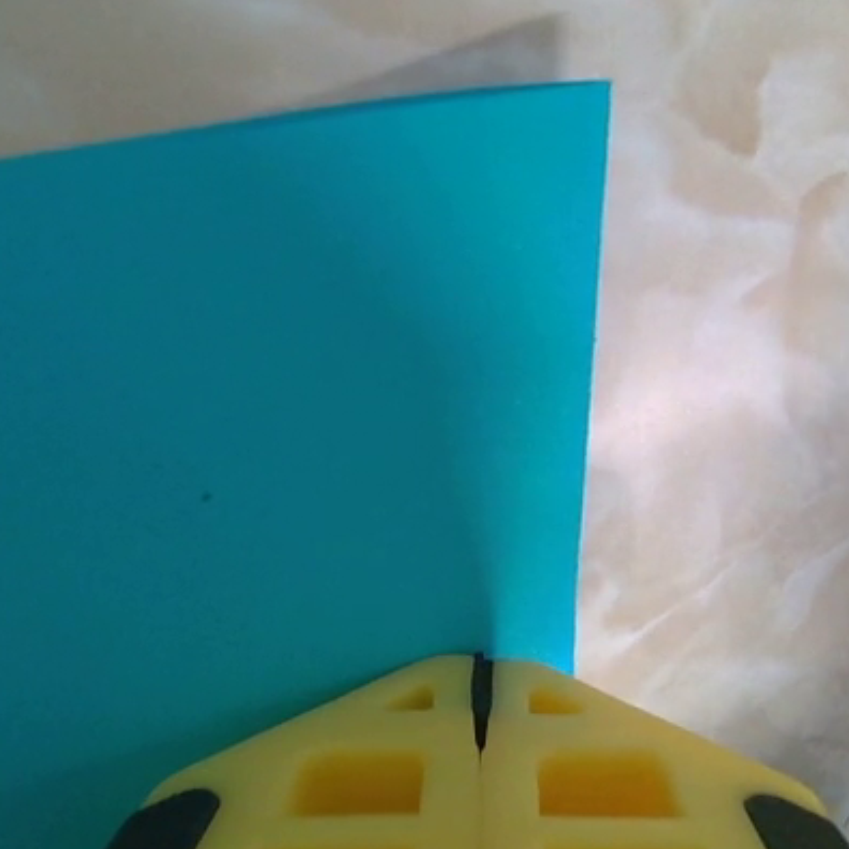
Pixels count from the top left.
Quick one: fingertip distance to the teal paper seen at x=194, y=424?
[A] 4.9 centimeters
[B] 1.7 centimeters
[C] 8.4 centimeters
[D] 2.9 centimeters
A
